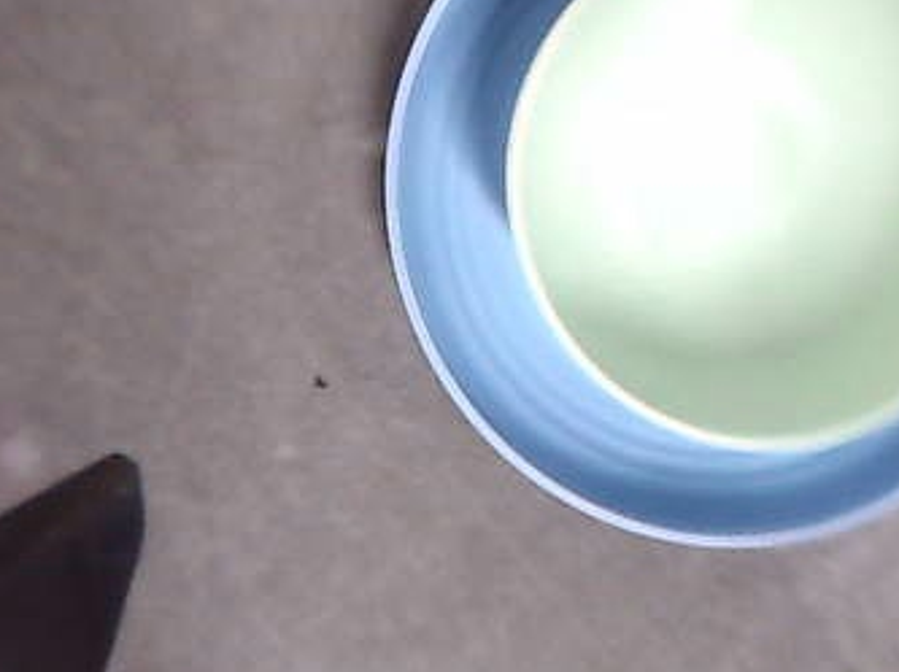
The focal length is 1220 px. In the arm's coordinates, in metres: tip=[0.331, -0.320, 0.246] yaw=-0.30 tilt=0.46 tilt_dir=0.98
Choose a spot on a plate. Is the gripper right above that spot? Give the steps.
Plate: pixel (465, 103)
Where the gripper would land: (496, 359)
Gap right in the picture ≈ -0.008 m
Gap up in the picture ≈ 0.071 m
Picture right, in the arm's axes = (cos(yaw), sin(yaw)) = (cos(-0.30), sin(-0.30)) = (0.955, -0.296)
Picture up, in the arm's axes = (-sin(yaw), cos(yaw)) = (0.296, 0.955)
Move = gap right · picture right + gap up · picture up = -0.008 · (0.955, -0.296) + 0.071 · (0.296, 0.955) = (0.013, 0.070) m
Goal = tip + move = (0.331, -0.320) + (0.013, 0.070) = (0.344, -0.250) m
Length of the move = √(0.013² + 0.070²) = 0.071 m
Lined up (within 0.02 m)? 0.071 ≥ 0.02, so no
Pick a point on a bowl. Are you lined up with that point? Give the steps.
Bowl: pixel (776, 179)
Where the gripper would land: (496, 359)
Gap right in the picture ≈ 0.084 m
Gap up in the picture ≈ 0.051 m
Picture right, in the arm's axes = (cos(yaw), sin(yaw)) = (cos(-0.30), sin(-0.30)) = (0.955, -0.296)
Picture up, in the arm's axes = (-sin(yaw), cos(yaw)) = (0.296, 0.955)
Move = gap right · picture right + gap up · picture up = 0.084 · (0.955, -0.296) + 0.051 · (0.296, 0.955) = (0.095, 0.024) m
Goal = tip + move = (0.331, -0.320) + (0.095, 0.024) = (0.426, -0.296) m
Length of the move = √(0.095² + 0.024²) = 0.098 m
Lined up (within 0.02 m)? 0.098 ≥ 0.02, so no
